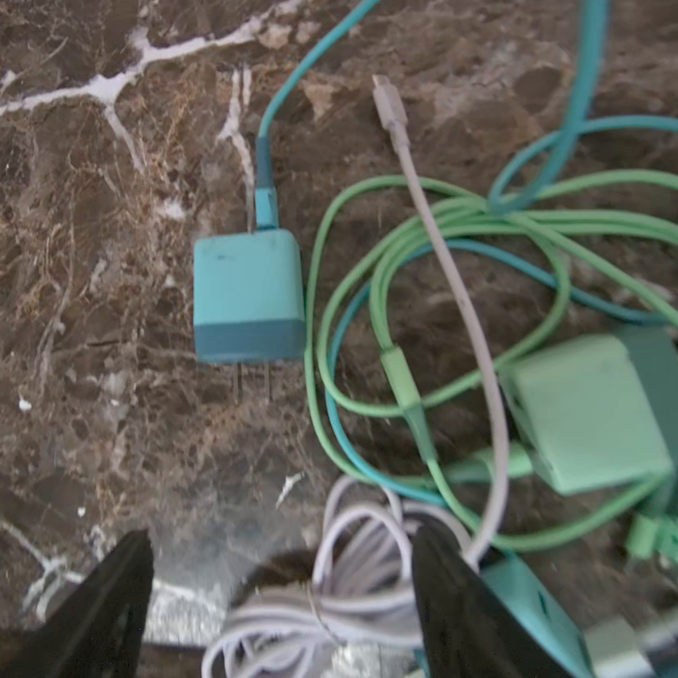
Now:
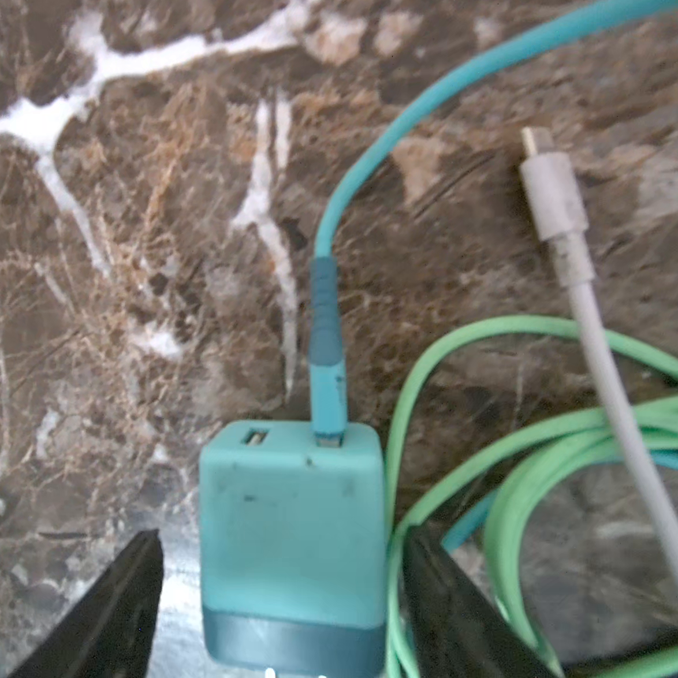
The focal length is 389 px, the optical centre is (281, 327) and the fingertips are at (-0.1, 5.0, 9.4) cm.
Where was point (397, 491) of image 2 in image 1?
[315, 288]
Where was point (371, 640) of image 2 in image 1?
[296, 328]
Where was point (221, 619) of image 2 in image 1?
[206, 330]
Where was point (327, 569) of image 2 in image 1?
[264, 291]
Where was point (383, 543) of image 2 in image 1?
[294, 278]
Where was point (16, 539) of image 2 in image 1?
[70, 350]
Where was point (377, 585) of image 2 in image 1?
[294, 295]
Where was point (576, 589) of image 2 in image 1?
[419, 339]
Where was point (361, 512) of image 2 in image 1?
[280, 255]
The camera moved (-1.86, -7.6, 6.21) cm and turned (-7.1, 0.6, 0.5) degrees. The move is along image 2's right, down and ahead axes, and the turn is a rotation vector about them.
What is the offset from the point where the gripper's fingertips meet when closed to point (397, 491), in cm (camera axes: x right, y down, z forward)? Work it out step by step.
Match in image 1: (315, 288)
Lens distortion: small
Without the rotation = (315, 288) rotated by (7.1, -0.6, -0.5) degrees = (311, 238)
Disparity in y = 238 - 491 = -253 px
Pixels from centre = 238 - 327 = -89 px
Depth = (focal length × move down - pixels from centre × move ahead) / disparity = (389 × (-7.6) - (-89) × 6.21) / (-253) = (-2956.4 - (-552.69)) / (-253) = -2403.71 / (-253) = 9.5 cm
Right of the camera ≈ 2.8 cm
Down from the camera ≈ 3.8 cm
Offset = (right, down, depth) - fingertips = (2.8, 3.8, 9.5) - (-0.1, 5.0, 9.4) = (2.9, -1.2, 0.1) cm
Between the fingers? maybe
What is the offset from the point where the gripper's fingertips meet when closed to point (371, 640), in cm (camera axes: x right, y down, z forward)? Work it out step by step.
Match in image 1: (296, 328)
Lens distortion: small
Without the rotation = (296, 328) rotated by (7.1, -0.6, -0.5) degrees = (292, 279)
Disparity in y = 279 - 640 = -361 px
Pixels from centre = 279 - 327 = -48 px
Depth = (focal length × move down - pixels from centre × move ahead) / disparity = (389 × (-7.6) - (-48) × 6.21) / (-361) = (-2956.4 - (-298.08)) / (-361) = -2658.32 / (-361) = 7.4 cm
Right of the camera ≈ 1.7 cm
Down from the camera ≈ 5.6 cm
Offset = (right, down, depth) - fingertips = (1.7, 5.6, 7.4) - (-0.1, 5.0, 9.4) = (1.8, 0.6, -2.0) cm
Between the fingers? yes
